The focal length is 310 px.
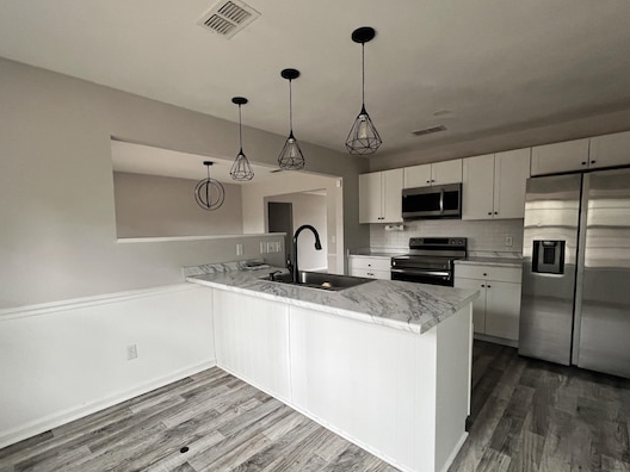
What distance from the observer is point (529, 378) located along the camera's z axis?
2.75 meters

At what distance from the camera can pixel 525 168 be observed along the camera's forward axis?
3480 millimetres

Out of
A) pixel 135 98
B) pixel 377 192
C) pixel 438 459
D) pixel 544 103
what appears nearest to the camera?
pixel 438 459

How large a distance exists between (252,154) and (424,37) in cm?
195

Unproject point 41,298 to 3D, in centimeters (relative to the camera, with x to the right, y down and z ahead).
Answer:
(-188, 43, 200)

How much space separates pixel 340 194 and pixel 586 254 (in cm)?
278

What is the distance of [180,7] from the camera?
158 centimetres

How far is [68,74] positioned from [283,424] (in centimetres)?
286

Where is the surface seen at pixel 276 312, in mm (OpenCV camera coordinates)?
(-302, 595, 2304)

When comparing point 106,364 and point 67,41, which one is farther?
point 106,364

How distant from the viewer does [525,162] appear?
3476 millimetres

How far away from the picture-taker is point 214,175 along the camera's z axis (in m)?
6.23

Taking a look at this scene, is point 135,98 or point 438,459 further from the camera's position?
point 135,98

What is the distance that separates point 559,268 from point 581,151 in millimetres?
1169

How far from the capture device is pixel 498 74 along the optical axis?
2.39 metres

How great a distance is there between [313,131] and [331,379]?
8.75 feet

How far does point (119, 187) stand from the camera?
222 inches

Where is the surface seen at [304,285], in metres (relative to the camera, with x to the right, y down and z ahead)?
(-0.09, 0.40, 2.43)

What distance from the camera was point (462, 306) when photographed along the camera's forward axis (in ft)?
5.90

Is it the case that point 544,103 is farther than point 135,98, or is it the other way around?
point 544,103

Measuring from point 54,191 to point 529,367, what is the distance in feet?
13.9

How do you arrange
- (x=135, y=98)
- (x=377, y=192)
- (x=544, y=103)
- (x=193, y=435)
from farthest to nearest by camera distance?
(x=377, y=192) → (x=544, y=103) → (x=135, y=98) → (x=193, y=435)

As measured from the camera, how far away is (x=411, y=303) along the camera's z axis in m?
1.76
